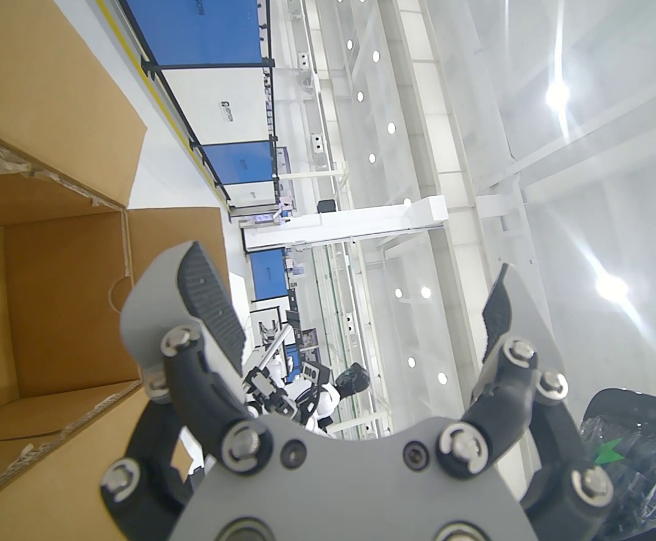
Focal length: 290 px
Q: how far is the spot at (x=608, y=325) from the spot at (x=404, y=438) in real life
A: 16.3 feet.
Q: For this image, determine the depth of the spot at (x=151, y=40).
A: 7.0 feet.
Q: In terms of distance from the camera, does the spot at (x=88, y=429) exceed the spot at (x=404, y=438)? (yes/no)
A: Yes.
